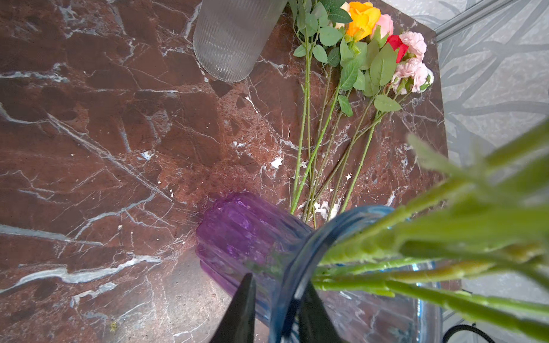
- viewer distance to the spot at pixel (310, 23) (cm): 32.5
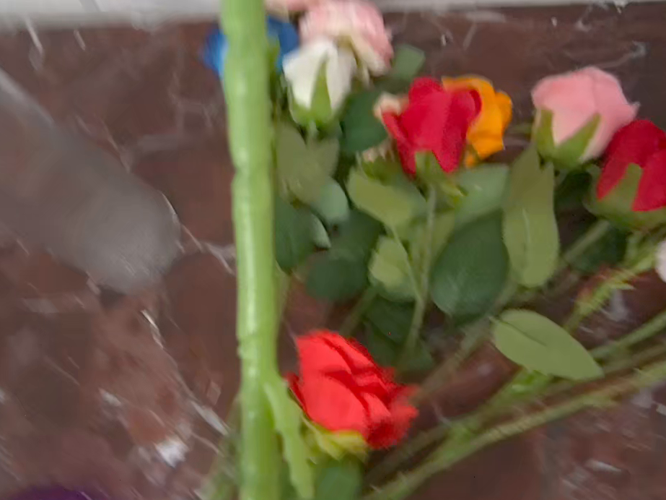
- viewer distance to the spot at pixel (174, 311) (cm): 38.4
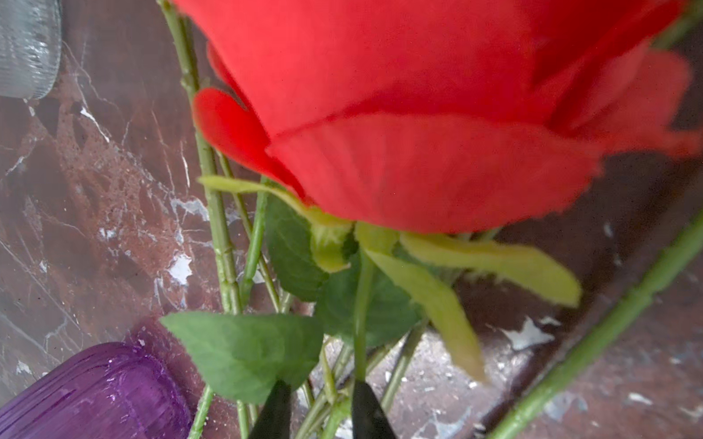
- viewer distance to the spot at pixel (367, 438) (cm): 7.0
